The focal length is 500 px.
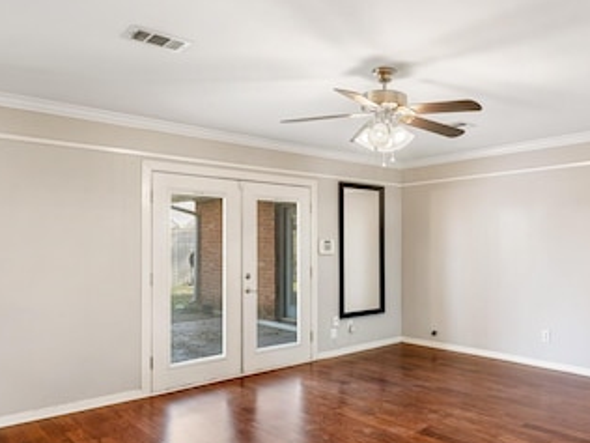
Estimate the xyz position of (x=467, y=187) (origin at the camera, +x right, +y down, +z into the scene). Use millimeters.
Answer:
(2210, -414, 6166)

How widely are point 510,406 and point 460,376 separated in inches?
40.4

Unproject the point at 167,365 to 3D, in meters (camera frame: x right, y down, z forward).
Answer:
(-1.19, 1.40, 4.93)

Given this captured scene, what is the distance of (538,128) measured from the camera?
4.83 meters

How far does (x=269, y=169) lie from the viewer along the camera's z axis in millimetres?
5774

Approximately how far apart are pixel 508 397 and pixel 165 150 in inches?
156

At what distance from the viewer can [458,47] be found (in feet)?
9.83

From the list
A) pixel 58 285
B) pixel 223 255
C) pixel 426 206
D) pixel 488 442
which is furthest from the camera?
pixel 426 206

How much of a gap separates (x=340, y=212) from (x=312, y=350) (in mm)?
1757

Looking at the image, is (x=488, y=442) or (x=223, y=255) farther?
(x=223, y=255)

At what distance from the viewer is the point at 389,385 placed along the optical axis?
4792mm

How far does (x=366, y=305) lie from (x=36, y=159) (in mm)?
4024

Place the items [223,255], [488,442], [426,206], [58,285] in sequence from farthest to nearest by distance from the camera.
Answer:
[426,206] → [223,255] → [58,285] → [488,442]

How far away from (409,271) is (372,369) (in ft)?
6.07

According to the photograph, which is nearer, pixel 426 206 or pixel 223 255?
pixel 223 255

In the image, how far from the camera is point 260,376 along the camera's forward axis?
5.34 meters

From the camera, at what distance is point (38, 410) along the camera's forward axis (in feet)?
14.1

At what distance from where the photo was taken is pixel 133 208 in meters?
4.87

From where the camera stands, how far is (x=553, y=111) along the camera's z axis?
13.9 ft

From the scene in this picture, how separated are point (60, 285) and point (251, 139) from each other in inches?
92.0

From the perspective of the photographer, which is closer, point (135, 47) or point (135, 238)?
point (135, 47)

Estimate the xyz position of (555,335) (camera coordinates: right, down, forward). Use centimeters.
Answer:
(289, 126, 511)

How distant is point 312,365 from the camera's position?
5766 mm
